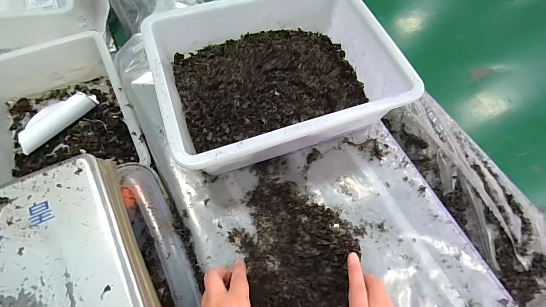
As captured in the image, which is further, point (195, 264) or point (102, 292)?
point (195, 264)

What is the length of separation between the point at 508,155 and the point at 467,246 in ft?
4.362

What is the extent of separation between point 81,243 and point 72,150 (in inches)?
14.60

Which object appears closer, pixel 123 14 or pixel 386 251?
pixel 386 251

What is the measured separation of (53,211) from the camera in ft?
1.119

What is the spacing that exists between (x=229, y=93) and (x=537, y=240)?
1.794 feet

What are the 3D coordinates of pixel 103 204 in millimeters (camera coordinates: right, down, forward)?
(-192, 58, 351)

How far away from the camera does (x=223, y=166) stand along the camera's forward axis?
0.463 meters

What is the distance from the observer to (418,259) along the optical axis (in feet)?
1.444

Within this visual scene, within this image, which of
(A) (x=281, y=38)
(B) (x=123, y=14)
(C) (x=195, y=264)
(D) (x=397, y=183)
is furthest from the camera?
(B) (x=123, y=14)

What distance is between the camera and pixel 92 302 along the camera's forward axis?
12.07 inches

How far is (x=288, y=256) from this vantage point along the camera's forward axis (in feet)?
1.429

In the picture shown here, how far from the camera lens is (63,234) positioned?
332mm

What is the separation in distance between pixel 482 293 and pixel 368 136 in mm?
276

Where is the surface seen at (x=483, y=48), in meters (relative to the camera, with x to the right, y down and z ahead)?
(1.347, -0.668, 1.936)

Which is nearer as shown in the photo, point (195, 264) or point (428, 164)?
point (195, 264)

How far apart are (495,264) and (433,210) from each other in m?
0.126

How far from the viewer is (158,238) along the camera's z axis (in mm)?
442

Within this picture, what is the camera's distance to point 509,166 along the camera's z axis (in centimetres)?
147.4

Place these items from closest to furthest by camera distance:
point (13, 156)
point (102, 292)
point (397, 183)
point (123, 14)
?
point (102, 292) < point (397, 183) < point (13, 156) < point (123, 14)

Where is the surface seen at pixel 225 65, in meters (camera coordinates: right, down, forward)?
(-0.078, -0.143, 0.497)

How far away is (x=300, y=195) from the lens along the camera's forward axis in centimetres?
47.7

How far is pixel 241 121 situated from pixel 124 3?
52.0cm
